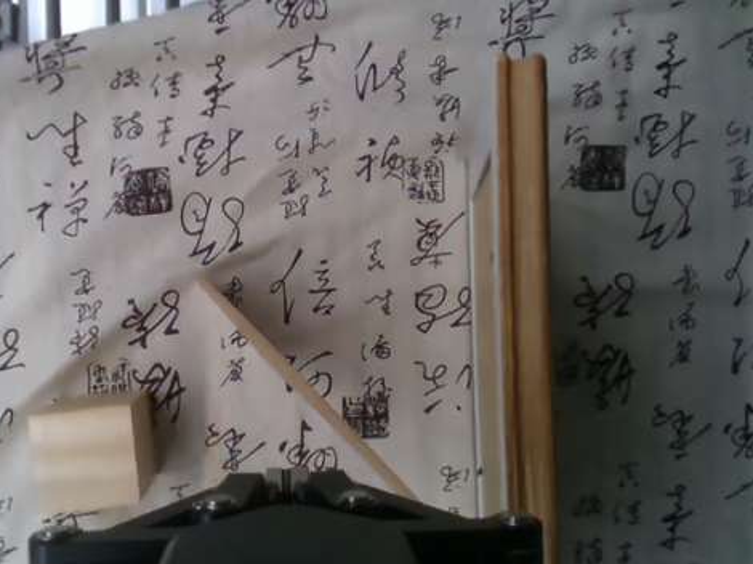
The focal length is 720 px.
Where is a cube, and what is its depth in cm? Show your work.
Pixel: (90, 433)
Endpoints: (33, 458), (153, 446)
Size in the image = √((153 − 33)² + (458 − 446)²) = 121 px
Real size ≈ 7.0 cm
Depth = focal length × real size / size in the image = 720 × 7.0 / 121 = 41.7 cm
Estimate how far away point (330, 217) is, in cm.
48.1
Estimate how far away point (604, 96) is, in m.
0.484
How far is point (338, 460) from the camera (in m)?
0.481
